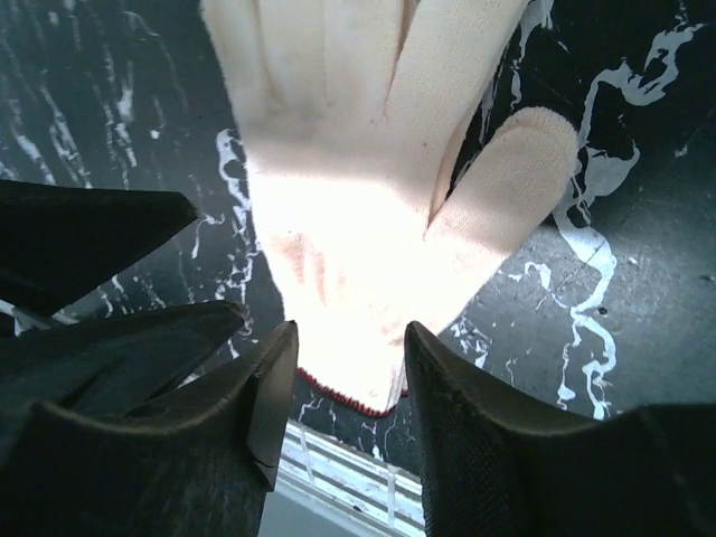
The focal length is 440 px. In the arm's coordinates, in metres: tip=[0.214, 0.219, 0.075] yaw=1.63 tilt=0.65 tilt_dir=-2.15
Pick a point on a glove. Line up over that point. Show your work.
Glove: at (354, 94)
Spot straight below the gripper: (415, 270)
Offset right in the image ≈ -0.033 m
Offset up in the image ≈ 0.068 m
Image right, in the arm's axes = (cos(yaw), sin(yaw)) = (cos(1.63), sin(1.63)) = (-0.059, 0.998)
Image up, in the arm's axes = (-sin(yaw), cos(yaw)) = (-0.998, -0.059)
Move = offset right × image right + offset up × image up = -0.033 × (-0.059, 0.998) + 0.068 × (-0.998, -0.059) = (-0.066, -0.037) m
New position = tip + move = (0.214, 0.219) + (-0.066, -0.037) = (0.148, 0.182) m
Distance to move = √((-0.066)² + (-0.037)²) = 0.076 m
Lined up already (within 0.02 m)? 0.076 ≥ 0.02, so no
